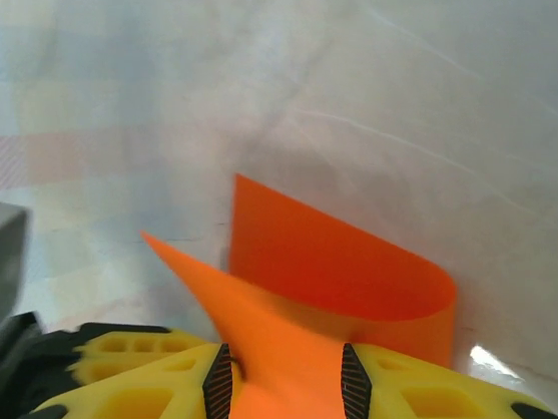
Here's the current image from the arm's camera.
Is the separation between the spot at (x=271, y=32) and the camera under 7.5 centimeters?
No
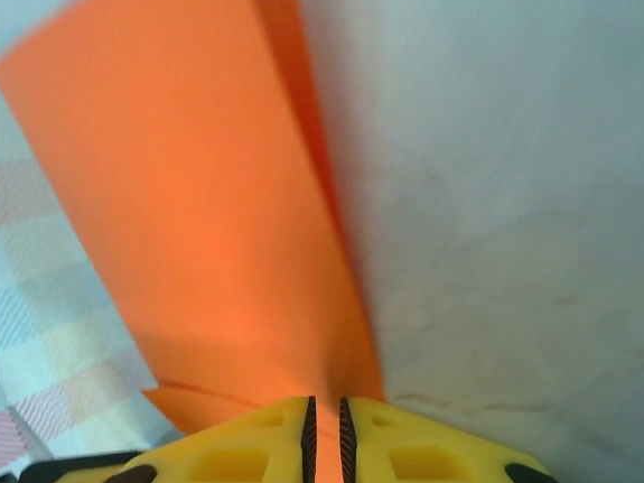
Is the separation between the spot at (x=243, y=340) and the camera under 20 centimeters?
Yes
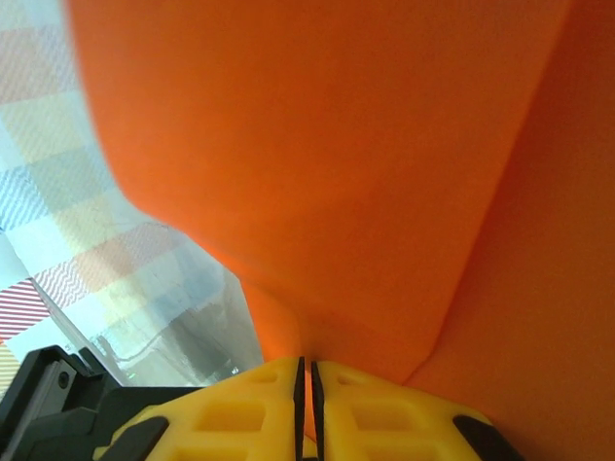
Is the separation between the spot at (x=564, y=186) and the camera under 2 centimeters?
No
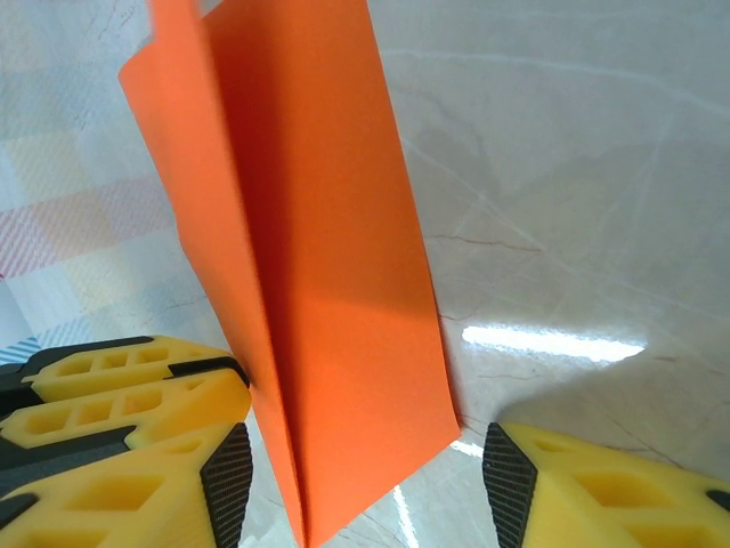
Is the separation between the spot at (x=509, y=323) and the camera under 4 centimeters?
No
